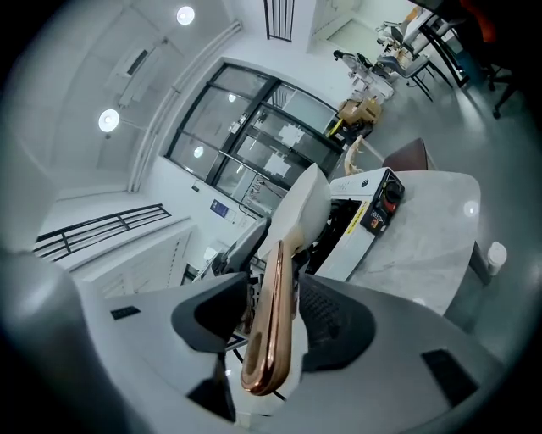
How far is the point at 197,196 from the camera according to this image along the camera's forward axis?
2.846 m

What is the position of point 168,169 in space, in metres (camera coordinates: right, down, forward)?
(-2.692, -1.124, 2.732)

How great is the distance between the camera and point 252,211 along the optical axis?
2.977 metres

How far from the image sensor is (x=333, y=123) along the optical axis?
2.630 metres

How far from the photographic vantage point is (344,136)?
8.015 ft

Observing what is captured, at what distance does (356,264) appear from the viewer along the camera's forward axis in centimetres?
22.1

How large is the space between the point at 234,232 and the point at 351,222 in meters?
2.984

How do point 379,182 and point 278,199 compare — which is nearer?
point 379,182

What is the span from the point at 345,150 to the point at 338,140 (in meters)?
0.323

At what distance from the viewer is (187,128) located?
2.787 meters

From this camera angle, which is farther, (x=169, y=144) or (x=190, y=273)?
(x=190, y=273)

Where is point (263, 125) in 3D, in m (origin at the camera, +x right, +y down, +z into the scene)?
(-0.176, -2.094, 2.708)

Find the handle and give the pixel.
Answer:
[273, 326]

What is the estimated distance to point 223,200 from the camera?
283.9 cm

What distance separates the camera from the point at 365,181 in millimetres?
243

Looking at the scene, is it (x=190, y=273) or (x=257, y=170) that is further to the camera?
(x=190, y=273)

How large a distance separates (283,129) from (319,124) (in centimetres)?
91.7

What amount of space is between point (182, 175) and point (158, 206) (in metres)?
1.101
